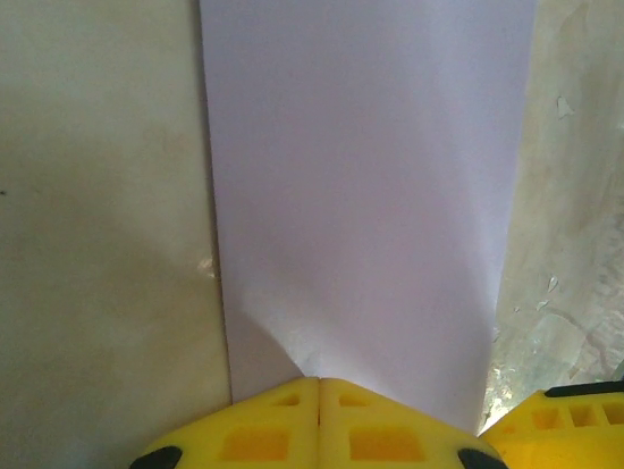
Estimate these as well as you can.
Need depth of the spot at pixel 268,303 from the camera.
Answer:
Around 3.1in.
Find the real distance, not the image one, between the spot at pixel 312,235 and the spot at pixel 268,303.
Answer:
Around 0.6in.
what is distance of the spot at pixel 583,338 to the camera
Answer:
Around 9.3in.
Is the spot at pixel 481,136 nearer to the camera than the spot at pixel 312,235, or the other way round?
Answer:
The spot at pixel 312,235.
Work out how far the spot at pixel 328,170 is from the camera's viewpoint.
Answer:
Around 3.2in.
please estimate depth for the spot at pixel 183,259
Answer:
Around 2.6in.
